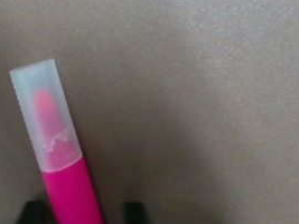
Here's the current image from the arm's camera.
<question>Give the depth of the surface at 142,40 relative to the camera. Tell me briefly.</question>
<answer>About 0.143 m.</answer>
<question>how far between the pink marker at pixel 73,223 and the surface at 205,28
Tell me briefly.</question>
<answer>They're about 0.077 m apart.</answer>
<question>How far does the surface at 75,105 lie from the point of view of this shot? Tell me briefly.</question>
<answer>I'd estimate 0.147 m.</answer>
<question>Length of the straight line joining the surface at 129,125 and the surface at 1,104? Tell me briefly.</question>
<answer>It comes to 0.044 m.</answer>
